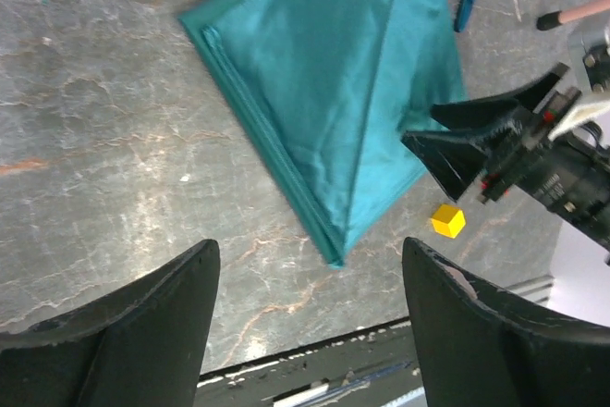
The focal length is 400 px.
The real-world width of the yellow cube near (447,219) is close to 3.4cm.
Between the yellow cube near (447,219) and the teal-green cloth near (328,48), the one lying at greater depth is the yellow cube.
